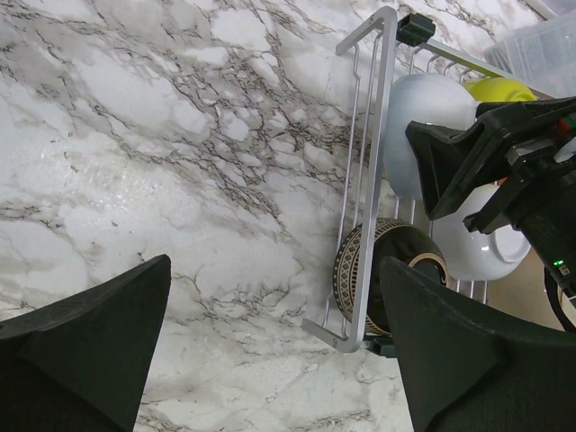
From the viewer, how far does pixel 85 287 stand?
0.292 m

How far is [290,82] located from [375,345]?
268 millimetres

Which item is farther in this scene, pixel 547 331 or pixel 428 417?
pixel 428 417

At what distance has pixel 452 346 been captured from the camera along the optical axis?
8.4 cm

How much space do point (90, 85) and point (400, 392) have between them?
453mm

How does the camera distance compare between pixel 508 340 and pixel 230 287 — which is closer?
pixel 508 340

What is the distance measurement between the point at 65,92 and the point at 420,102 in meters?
0.289

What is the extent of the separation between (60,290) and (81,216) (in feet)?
0.204

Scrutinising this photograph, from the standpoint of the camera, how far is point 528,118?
163mm

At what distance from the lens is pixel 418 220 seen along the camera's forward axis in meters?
0.426

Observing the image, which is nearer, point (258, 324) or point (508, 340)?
point (508, 340)

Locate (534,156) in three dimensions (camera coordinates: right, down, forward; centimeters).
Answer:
(11.3, -3.0, 16.3)

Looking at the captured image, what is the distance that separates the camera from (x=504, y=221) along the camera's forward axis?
21.7 cm

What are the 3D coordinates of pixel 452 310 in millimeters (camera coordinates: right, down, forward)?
(40, 23, 88)

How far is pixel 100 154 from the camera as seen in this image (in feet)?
0.970

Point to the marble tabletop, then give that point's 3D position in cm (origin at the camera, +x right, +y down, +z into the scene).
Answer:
(136, 108), at (-13.5, -9.8, 30.6)

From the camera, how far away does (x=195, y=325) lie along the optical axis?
32.6 cm

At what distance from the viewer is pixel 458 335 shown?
81mm
